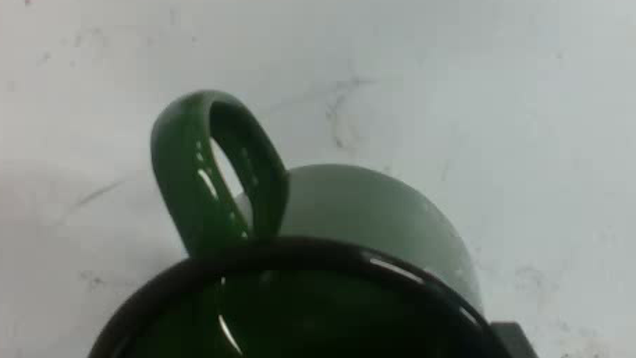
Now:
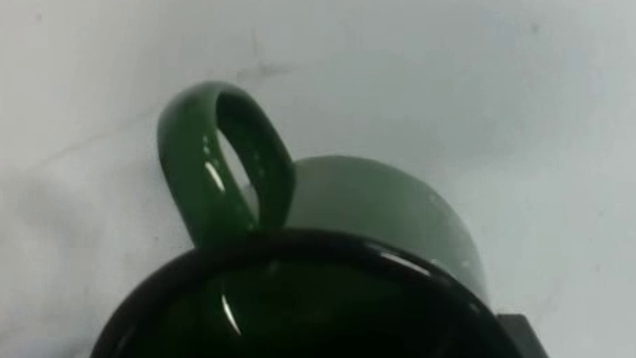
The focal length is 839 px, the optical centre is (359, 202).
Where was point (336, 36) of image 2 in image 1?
[411, 58]
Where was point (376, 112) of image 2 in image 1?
[439, 115]
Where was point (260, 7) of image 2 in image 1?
[356, 35]
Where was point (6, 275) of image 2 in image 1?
[154, 231]
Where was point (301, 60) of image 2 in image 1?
[384, 75]
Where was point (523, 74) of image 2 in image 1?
[552, 89]
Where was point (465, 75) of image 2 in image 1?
[508, 89]
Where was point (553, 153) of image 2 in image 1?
[573, 150]
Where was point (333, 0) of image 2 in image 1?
[410, 31]
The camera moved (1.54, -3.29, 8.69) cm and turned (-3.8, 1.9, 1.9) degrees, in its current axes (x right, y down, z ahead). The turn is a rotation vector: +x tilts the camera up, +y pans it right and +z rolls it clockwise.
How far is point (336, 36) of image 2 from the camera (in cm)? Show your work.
Match in image 1: (411, 58)
Lens distortion: small
Without the rotation = (411, 58) rotated by (3.8, -1.9, -1.9) degrees = (378, -1)
Shift in x = 378 - 336 = 42 px
Pixels from centre = 378 - 359 = 19 px
Depth = (focal length · move right - pixels from centre · move ahead) / shift = (839 · 1.54 - 19 · 8.69) / 42 = (1292.06 - 165.11) / 42 = 1126.95 / 42 = 26.8 cm
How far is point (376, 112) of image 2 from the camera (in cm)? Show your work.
Match in image 1: (439, 115)
Lens distortion: small
Without the rotation = (439, 115) rotated by (3.8, -1.9, -1.9) degrees = (408, 56)
Shift in y = 56 - 112 = -56 px
Pixels from centre = 56 - 202 = -146 px
Depth = (focal length · move down - pixels from centre · move ahead) / shift = (839 · (-3.29) - (-146) · 8.69) / (-56) = (-2760.31 - (-1268.74)) / (-56) = -1491.57 / (-56) = 26.6 cm
